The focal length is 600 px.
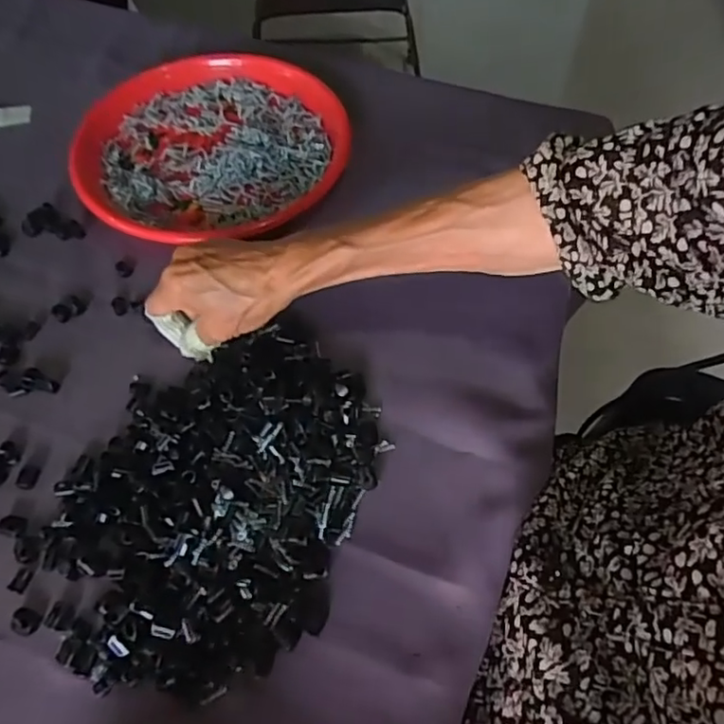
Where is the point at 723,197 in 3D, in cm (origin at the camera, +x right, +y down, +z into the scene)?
(16.8, -7.6, 27.8)

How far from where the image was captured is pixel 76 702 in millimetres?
330

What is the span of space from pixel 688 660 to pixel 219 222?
1.442 feet

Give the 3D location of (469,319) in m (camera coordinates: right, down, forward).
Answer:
(0.082, -0.032, 0.460)

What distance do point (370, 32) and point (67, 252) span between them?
1.119 m

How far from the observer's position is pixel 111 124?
1.822 ft

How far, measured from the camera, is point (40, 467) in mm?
401

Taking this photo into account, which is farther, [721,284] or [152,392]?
[152,392]

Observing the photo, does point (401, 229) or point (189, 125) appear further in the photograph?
point (189, 125)

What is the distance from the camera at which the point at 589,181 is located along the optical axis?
32.2 cm

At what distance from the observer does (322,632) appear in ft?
1.137

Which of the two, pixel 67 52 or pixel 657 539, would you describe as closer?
pixel 657 539

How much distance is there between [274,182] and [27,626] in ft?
1.244

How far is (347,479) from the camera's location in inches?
15.43

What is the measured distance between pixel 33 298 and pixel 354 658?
0.360 m

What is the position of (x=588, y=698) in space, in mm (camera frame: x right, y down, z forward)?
(103, 154, 273)

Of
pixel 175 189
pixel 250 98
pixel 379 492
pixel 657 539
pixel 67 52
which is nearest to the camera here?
pixel 657 539

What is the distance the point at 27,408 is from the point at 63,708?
196 mm

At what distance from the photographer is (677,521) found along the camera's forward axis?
302mm

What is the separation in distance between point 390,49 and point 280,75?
3.162 ft

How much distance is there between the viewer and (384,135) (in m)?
0.554

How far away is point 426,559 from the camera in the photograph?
36.8 centimetres

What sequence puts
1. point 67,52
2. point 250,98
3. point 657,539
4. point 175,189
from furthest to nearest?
point 67,52, point 250,98, point 175,189, point 657,539
